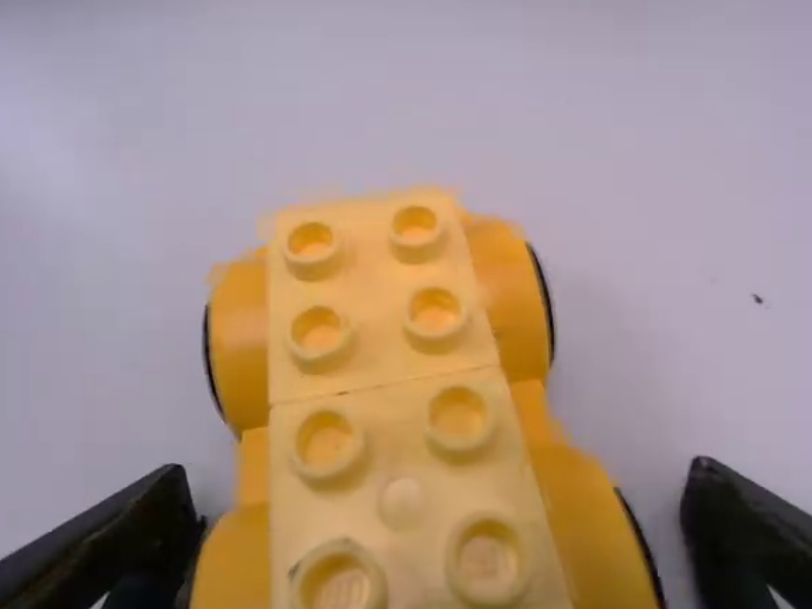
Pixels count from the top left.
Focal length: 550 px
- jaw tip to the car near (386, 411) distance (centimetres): 3
